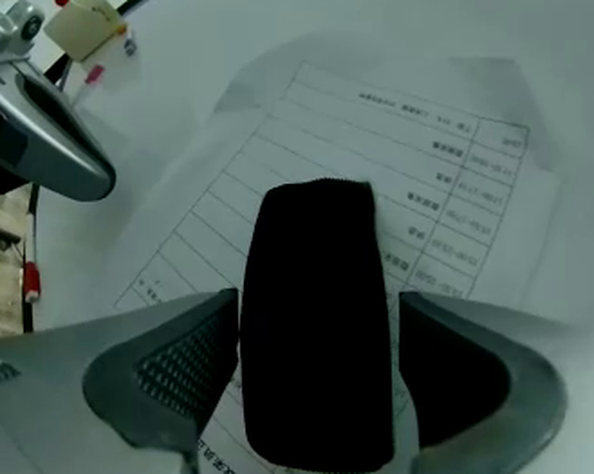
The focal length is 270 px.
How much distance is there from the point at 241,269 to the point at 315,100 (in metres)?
0.12

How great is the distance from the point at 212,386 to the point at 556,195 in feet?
0.56

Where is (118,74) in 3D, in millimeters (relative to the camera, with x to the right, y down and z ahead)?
(-252, -206, 291)

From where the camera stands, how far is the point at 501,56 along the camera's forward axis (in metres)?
0.13

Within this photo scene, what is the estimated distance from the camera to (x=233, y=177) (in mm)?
164

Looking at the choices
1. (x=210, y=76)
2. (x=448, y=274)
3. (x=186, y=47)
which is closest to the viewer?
(x=448, y=274)

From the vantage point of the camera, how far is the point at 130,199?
192mm

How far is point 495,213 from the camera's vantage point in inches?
4.43

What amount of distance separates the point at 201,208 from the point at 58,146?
89mm

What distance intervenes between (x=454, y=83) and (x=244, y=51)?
0.598 ft

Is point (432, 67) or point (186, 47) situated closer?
point (432, 67)

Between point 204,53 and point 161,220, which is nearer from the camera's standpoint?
point 161,220

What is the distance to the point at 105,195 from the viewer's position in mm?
152

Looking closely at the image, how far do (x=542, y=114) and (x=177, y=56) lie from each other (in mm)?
340

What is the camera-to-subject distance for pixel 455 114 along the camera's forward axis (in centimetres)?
12.9

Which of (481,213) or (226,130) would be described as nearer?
(481,213)

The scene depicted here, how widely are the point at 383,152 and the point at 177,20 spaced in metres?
0.37

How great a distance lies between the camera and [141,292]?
6.42 inches

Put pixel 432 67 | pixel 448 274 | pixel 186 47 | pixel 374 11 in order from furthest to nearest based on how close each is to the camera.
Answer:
1. pixel 186 47
2. pixel 374 11
3. pixel 432 67
4. pixel 448 274

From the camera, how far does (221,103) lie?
19.1 cm

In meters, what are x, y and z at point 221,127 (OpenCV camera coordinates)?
(-0.056, -0.078, 0.182)

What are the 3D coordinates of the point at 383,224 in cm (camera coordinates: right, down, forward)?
(4.2, -0.5, 13.0)

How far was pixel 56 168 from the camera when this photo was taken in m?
0.12
